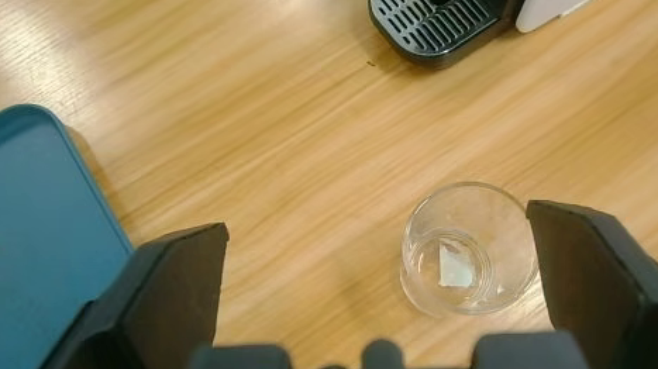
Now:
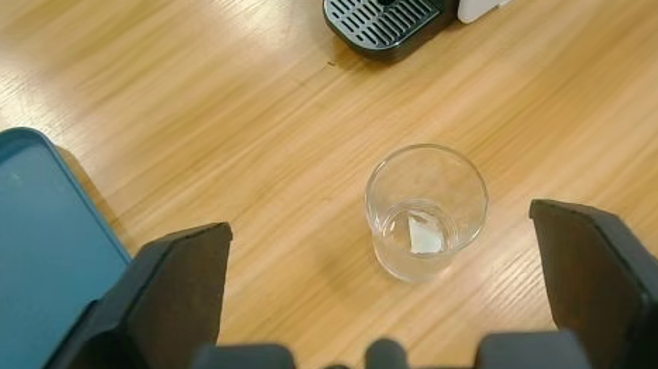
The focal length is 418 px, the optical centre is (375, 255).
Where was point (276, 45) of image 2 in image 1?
[313, 37]
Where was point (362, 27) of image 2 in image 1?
[410, 28]
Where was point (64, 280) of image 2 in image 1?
[67, 277]
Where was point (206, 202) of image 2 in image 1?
[224, 205]
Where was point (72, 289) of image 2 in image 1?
[76, 287]
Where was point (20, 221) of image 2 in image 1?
[24, 207]
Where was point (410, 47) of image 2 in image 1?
[460, 54]
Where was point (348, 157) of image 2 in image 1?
[381, 170]
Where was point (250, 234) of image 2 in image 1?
[268, 245]
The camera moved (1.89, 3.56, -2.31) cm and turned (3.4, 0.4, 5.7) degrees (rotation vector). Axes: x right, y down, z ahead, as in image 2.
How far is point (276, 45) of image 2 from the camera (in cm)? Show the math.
In image 1: (313, 37)
Lens distortion: small
With the camera's turn undone = (313, 37) rotated by (-3.4, -0.4, -5.7) degrees = (292, 74)
Disparity in y = 74 − 45 = 29 px
Pixels from centre = 74 − 255 = -181 px
Depth = (focal length × move down − pixels from centre × move ahead) ÷ disparity = (418 × 3.56 − (-181) × (-2.31)) ÷ 29 = (1488.08 − 418.11) ÷ 29 = 1069.97 ÷ 29 = 36.9 cm
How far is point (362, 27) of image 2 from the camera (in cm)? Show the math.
In image 1: (410, 28)
Lens distortion: small
With the camera's turn undone = (410, 28) rotated by (-3.4, -0.4, -5.7) degrees = (385, 57)
Disparity in y = 57 − 27 = 30 px
Pixels from centre = 57 − 255 = -198 px
Depth = (focal length × move down − pixels from centre × move ahead) ÷ disparity = (418 × 3.56 − (-198) × (-2.31)) ÷ 30 = (1488.08 − 457.38) ÷ 30 = 1030.7 ÷ 30 = 34.4 cm
